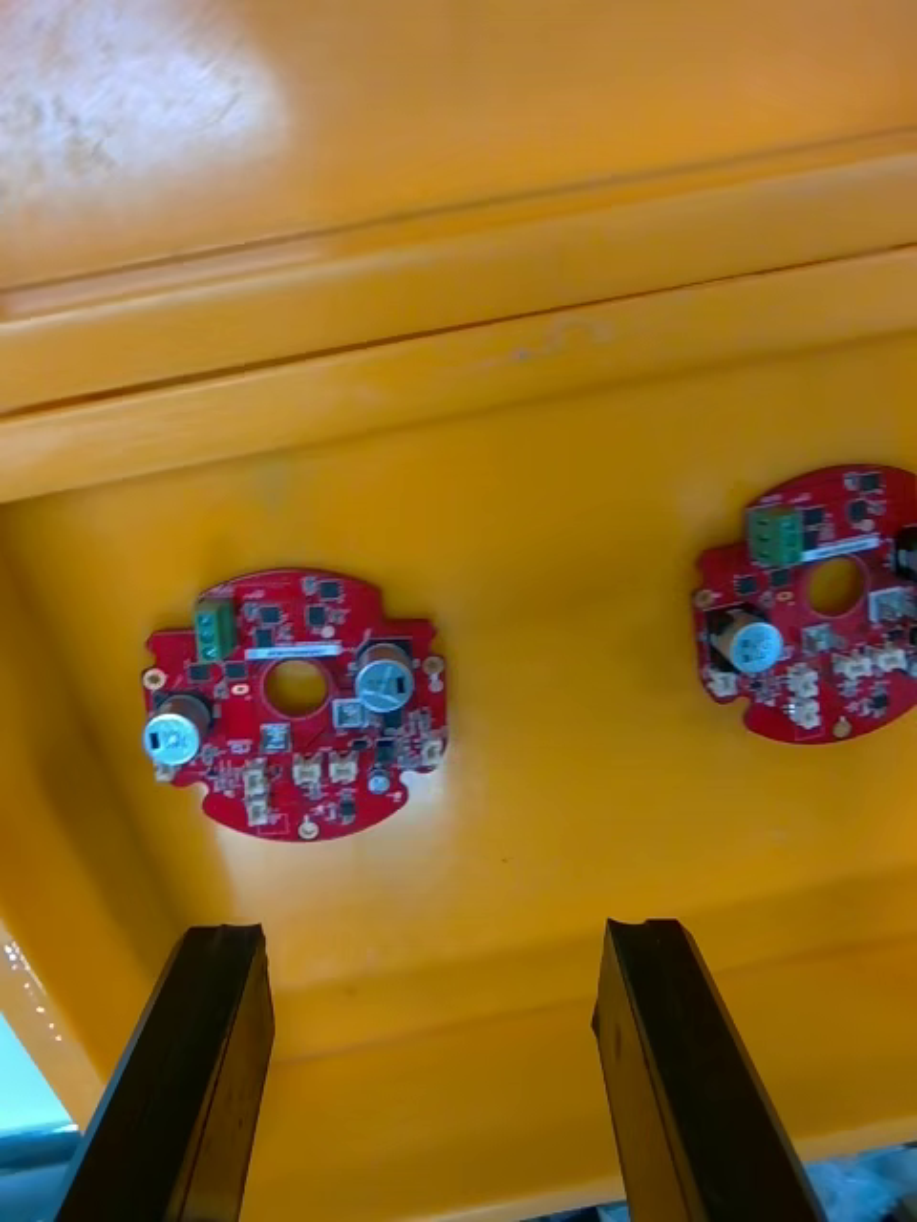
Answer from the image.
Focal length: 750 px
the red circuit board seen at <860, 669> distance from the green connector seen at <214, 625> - 20 cm
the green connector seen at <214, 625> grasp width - 1 cm
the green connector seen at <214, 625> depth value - 21 cm
